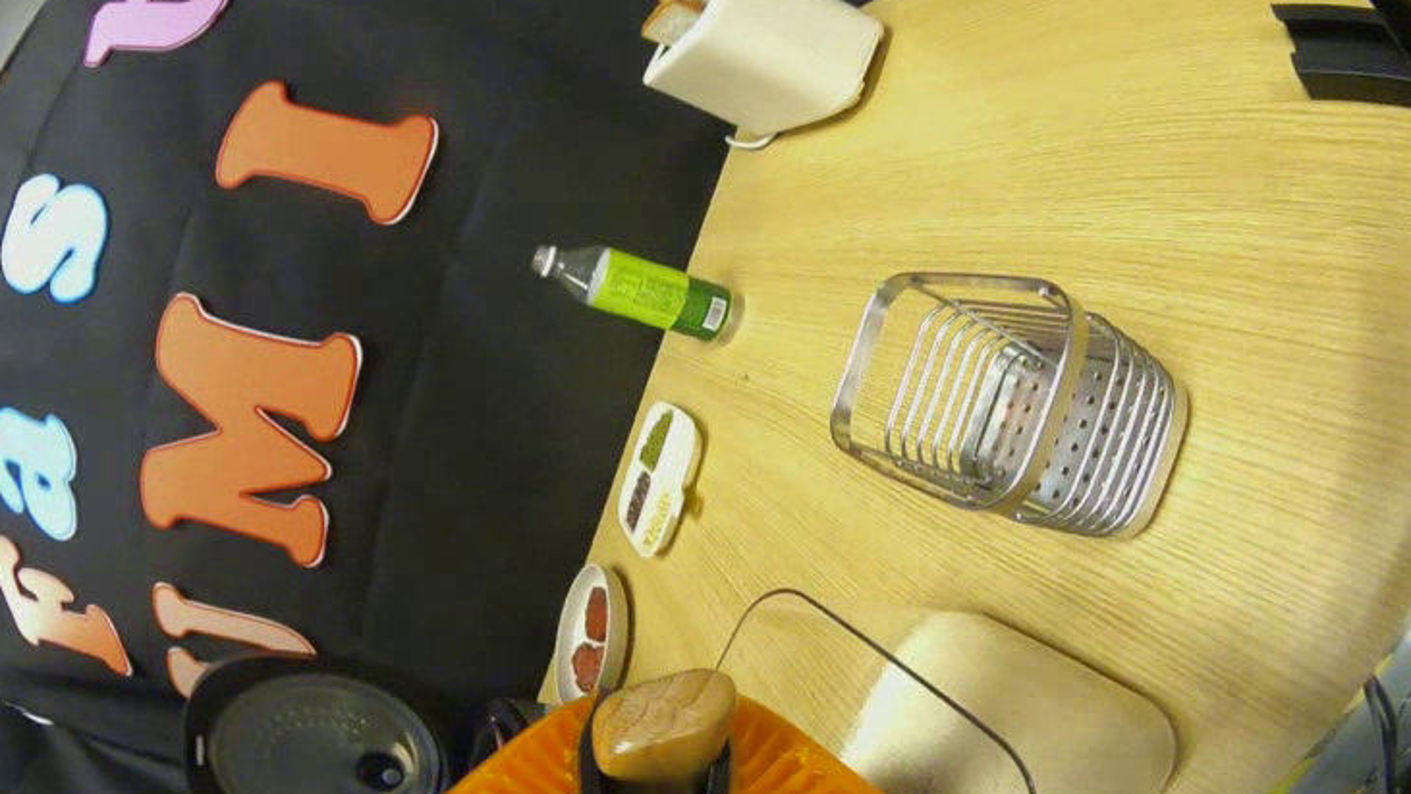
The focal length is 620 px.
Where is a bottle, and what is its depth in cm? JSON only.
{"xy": [618, 284], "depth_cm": 49.0}
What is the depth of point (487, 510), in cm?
77.2
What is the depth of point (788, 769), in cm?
9.9
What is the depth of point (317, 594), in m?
0.750
